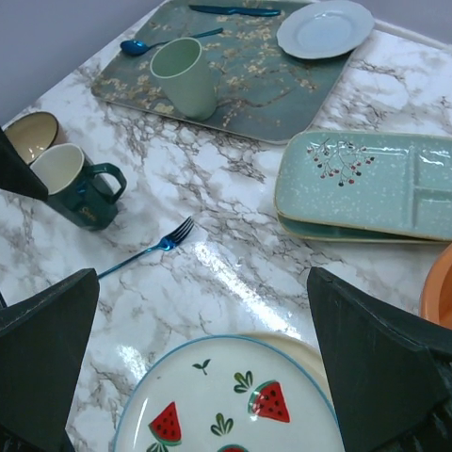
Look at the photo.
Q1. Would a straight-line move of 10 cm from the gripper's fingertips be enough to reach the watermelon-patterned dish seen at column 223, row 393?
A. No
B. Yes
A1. A

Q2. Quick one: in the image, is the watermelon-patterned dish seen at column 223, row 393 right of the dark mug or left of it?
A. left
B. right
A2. B

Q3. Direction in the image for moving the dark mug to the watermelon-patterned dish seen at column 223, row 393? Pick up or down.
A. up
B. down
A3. B

